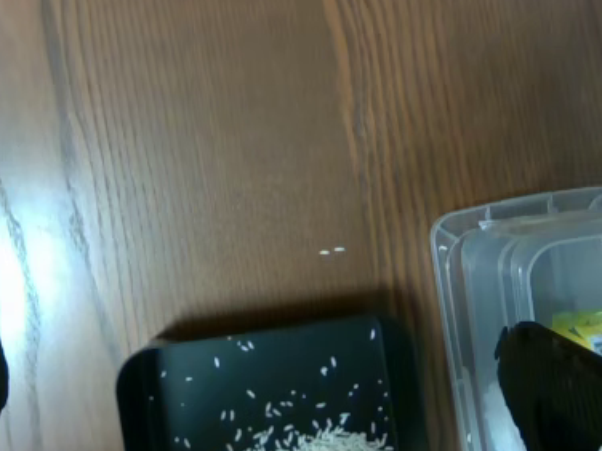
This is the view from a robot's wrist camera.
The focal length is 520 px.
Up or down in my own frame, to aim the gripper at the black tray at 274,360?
For pointing at the black tray at 274,360, the required vertical shift in the end effector's frame is down.
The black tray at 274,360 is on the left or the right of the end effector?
Aligning the TCP with the black tray at 274,360 requires a shift to the right.
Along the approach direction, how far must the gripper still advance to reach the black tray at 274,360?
Along the tool axis, the black tray at 274,360 sits beyond the tool tip by 8in.
